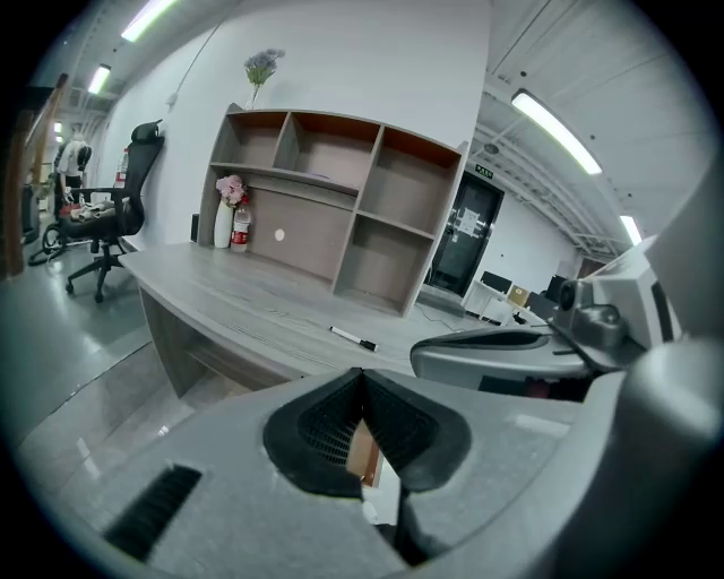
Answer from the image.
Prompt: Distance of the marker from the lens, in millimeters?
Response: 364 mm

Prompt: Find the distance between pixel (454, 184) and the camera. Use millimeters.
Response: 434 mm

